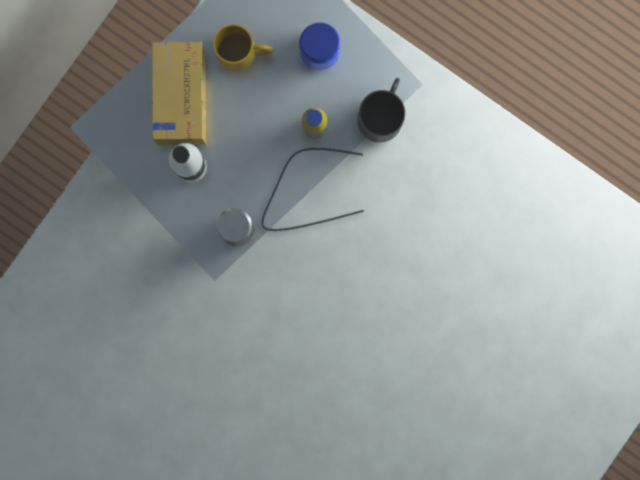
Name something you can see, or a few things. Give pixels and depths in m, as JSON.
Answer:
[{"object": "mug", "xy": [381, 114], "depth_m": 2.994}]

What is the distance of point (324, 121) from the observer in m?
2.89

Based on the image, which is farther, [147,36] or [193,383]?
[147,36]

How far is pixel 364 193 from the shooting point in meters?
2.99

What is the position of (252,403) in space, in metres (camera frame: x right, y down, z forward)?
(-0.129, 0.312, 2.969)

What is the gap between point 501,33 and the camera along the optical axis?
3.77 meters

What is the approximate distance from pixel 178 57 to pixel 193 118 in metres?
0.12

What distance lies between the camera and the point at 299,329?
297.7cm

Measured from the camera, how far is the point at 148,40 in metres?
3.77

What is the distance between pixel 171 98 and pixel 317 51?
0.940ft

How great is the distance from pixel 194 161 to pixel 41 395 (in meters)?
0.55

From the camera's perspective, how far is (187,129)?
2.90 m

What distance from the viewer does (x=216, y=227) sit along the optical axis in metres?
2.87

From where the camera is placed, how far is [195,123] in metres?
2.90

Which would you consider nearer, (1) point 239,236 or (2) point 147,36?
(1) point 239,236

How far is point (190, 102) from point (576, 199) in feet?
2.50

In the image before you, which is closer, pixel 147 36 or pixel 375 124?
pixel 375 124

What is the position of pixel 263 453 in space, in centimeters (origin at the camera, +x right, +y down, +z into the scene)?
(-10.8, 40.7, 296.4)
